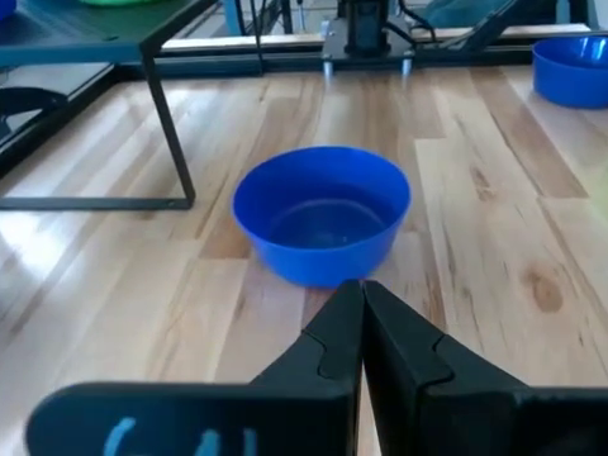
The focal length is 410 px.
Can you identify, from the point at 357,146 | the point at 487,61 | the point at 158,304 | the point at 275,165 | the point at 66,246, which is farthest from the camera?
the point at 487,61

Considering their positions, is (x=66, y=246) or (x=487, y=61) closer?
(x=66, y=246)

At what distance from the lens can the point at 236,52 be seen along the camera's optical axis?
1.903ft

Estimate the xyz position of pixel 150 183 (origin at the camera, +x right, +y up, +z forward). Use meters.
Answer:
(-0.138, 0.040, 0.379)

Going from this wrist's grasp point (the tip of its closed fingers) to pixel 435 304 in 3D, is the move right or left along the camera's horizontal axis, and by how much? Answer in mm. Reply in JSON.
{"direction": "right", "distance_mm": 63}

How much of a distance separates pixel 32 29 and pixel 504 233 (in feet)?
1.190

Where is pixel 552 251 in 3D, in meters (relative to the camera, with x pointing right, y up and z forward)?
(0.169, -0.016, 0.268)

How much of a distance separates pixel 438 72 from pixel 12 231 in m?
0.489

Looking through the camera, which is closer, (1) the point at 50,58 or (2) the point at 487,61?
(1) the point at 50,58

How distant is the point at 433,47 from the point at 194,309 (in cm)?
45.4

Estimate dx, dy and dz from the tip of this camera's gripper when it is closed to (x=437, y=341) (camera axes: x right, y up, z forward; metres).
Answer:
(0.006, 0.001, -0.038)

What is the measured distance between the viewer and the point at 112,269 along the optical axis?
296 millimetres

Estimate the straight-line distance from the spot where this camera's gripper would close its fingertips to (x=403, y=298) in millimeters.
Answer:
151

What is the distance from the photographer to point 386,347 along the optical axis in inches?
3.02

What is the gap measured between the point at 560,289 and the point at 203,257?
23.6cm

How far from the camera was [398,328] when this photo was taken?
0.076 m

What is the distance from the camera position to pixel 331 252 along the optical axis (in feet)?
0.754

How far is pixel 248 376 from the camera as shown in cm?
22.1

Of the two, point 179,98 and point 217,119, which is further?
point 179,98

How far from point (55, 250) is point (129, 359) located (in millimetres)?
133

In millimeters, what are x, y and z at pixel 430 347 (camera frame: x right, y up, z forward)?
(21, -20, 68)

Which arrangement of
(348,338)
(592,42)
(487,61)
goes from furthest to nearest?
(487,61) → (592,42) → (348,338)

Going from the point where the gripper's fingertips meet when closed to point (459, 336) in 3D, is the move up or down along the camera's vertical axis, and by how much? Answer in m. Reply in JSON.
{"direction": "down", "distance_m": 0.041}

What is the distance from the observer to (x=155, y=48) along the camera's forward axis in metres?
0.276

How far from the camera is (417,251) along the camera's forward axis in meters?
0.281

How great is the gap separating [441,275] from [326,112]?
10.34 inches

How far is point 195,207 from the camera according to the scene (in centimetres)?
34.5
